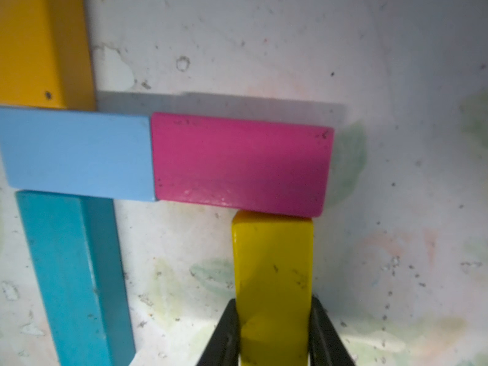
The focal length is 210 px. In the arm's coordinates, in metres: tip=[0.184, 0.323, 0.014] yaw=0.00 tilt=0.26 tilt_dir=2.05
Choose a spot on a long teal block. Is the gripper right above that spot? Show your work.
Long teal block: at (72, 268)
Spot straight below the gripper: (267, 304)
Gap right in the image ≈ -0.083 m
Gap up in the image ≈ 0.019 m
Image right, in the arm's axes = (cos(yaw), sin(yaw)) = (cos(0.00), sin(0.00)) = (1.000, 0.000)
Image up, in the arm's axes = (-sin(yaw), cos(yaw)) = (0.000, 1.000)
Move = gap right × image right + gap up × image up = -0.083 × (1.000, 0.000) + 0.019 × (0.000, 1.000) = (-0.083, 0.019) m
New position = tip + move = (0.184, 0.323) + (-0.083, 0.019) = (0.101, 0.342) m
Length of the move = √((-0.083)² + 0.019²) = 0.085 m
Lined up (within 0.02 m)? 0.085 ≥ 0.02, so no
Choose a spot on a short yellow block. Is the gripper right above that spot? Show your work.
Short yellow block: at (271, 252)
Spot straight below the gripper: (267, 304)
Gap right in the image ≈ 0.003 m
Gap up in the image ≈ 0.032 m
Image right, in the arm's axes = (cos(yaw), sin(yaw)) = (cos(0.00), sin(0.00)) = (1.000, 0.000)
Image up, in the arm's axes = (-sin(yaw), cos(yaw)) = (0.000, 1.000)
Move = gap right × image right + gap up × image up = 0.003 × (1.000, 0.000) + 0.032 × (0.000, 1.000) = (0.003, 0.032) m
New position = tip + move = (0.184, 0.323) + (0.003, 0.032) = (0.187, 0.355) m
Length of the move = √(0.003² + 0.032²) = 0.032 m
Lined up (within 0.02 m)? 0.032 ≥ 0.02, so no
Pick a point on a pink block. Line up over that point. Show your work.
Pink block: at (241, 162)
Spot straight below the gripper: (267, 304)
Gap right in the image ≈ -0.008 m
Gap up in the image ≈ 0.062 m
Image right, in the arm's axes = (cos(yaw), sin(yaw)) = (cos(0.00), sin(0.00)) = (1.000, 0.000)
Image up, in the arm's axes = (-sin(yaw), cos(yaw)) = (0.000, 1.000)
Move = gap right × image right + gap up × image up = -0.008 × (1.000, 0.000) + 0.062 × (0.000, 1.000) = (-0.008, 0.062) m
New position = tip + move = (0.184, 0.323) + (-0.008, 0.062) = (0.176, 0.385) m
Length of the move = √((-0.008)² + 0.062²) = 0.063 m
Lined up to begin with (within 0.02 m)? 0.063 ≥ 0.02, so no
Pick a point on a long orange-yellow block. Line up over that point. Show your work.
Long orange-yellow block: at (24, 51)
Spot straight below the gripper: (267, 304)
Gap right in the image ≈ -0.078 m
Gap up in the image ≈ 0.095 m
Image right, in the arm's axes = (cos(yaw), sin(yaw)) = (cos(0.00), sin(0.00)) = (1.000, 0.000)
Image up, in the arm's axes = (-sin(yaw), cos(yaw)) = (0.000, 1.000)
Move = gap right × image right + gap up × image up = -0.078 × (1.000, 0.000) + 0.095 × (0.000, 1.000) = (-0.078, 0.095) m
New position = tip + move = (0.184, 0.323) + (-0.078, 0.095) = (0.106, 0.418) m
Length of the move = √((-0.078)² + 0.095²) = 0.123 m
Lined up to begin with (within 0.02 m)? 0.123 ≥ 0.02, so no
